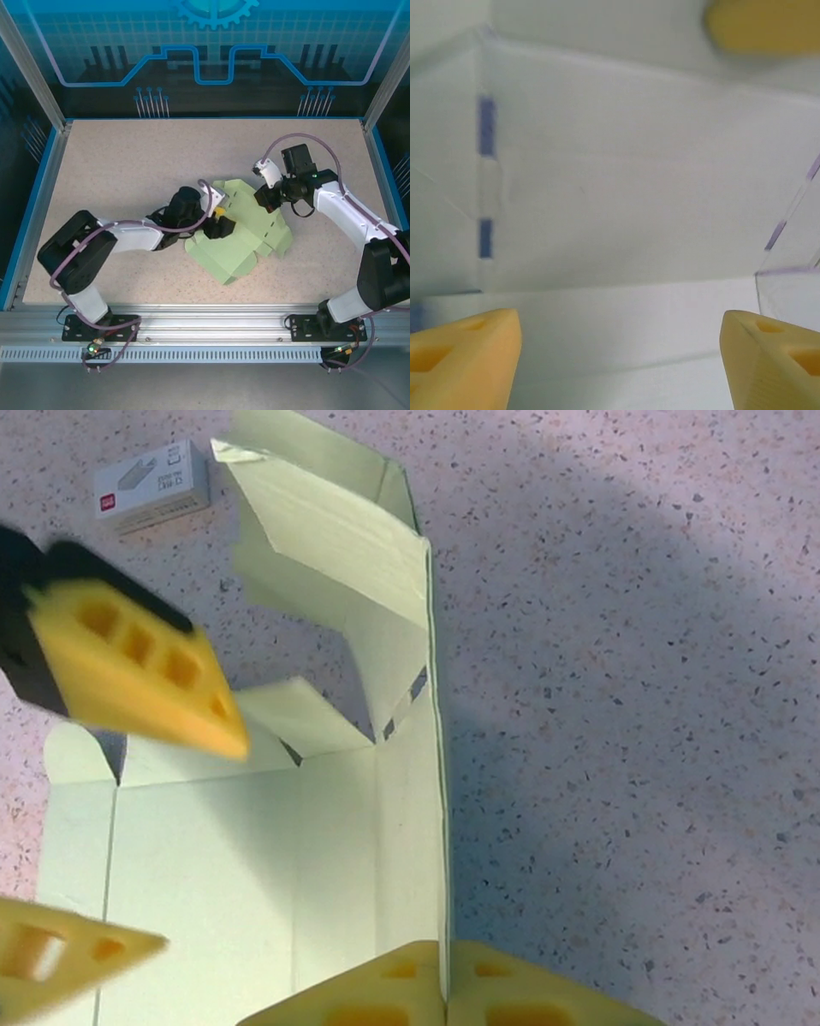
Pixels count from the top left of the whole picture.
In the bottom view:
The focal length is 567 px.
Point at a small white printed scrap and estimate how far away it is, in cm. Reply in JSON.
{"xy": [153, 486], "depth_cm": 28.1}
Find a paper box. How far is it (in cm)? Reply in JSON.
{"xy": [235, 883], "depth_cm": 24.0}
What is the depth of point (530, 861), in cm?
22.2
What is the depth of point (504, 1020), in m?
0.071
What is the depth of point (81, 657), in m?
0.145
